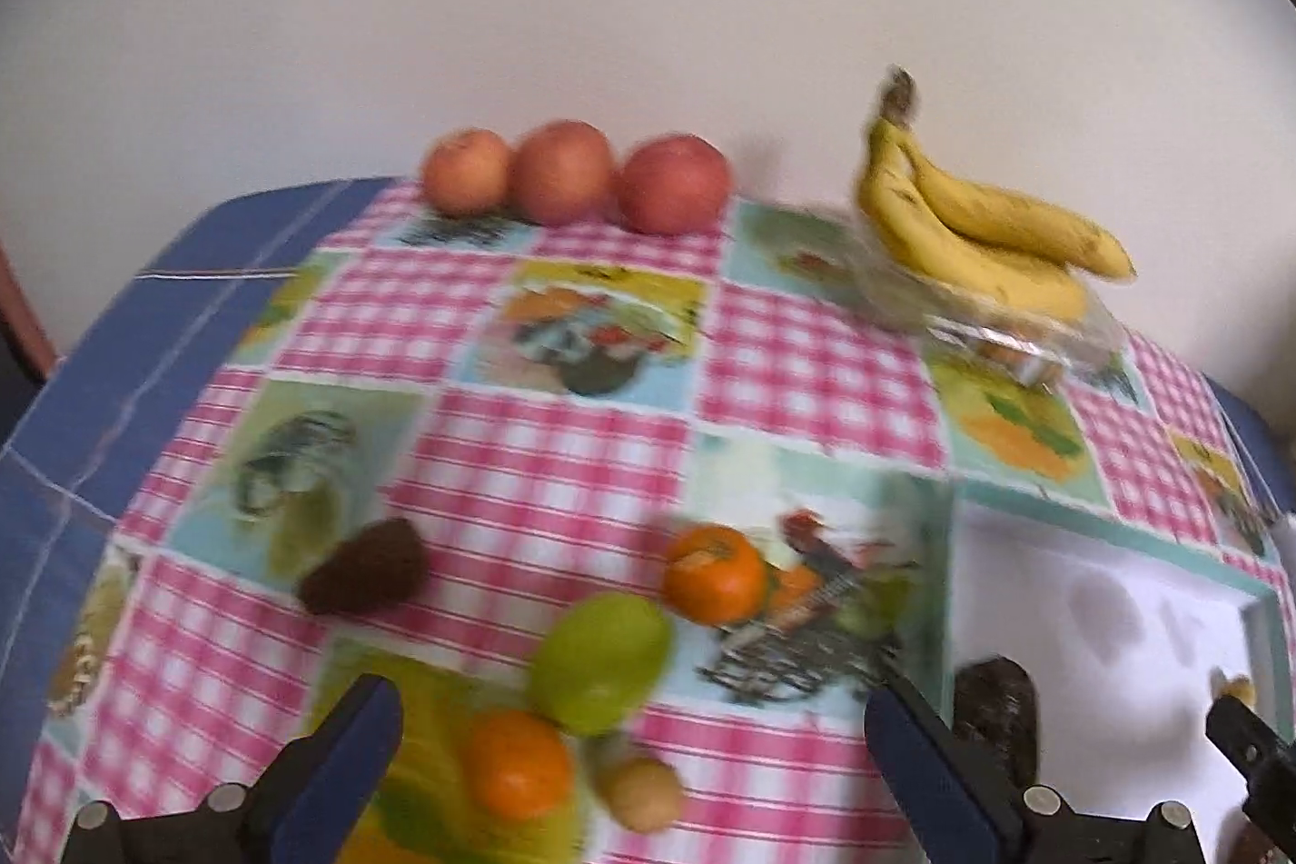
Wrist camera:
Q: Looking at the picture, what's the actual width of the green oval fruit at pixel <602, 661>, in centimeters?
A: roughly 3.7 cm
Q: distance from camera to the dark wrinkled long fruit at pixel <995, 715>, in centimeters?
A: roughly 14.7 cm
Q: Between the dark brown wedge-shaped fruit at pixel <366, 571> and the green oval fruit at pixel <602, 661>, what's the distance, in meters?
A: roughly 0.091 m
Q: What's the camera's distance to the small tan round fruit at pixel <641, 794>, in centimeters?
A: roughly 14.9 cm
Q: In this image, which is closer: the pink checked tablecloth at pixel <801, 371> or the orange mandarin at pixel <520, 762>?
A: the orange mandarin
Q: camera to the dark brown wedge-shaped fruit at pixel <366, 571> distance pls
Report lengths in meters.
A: roughly 0.181 m
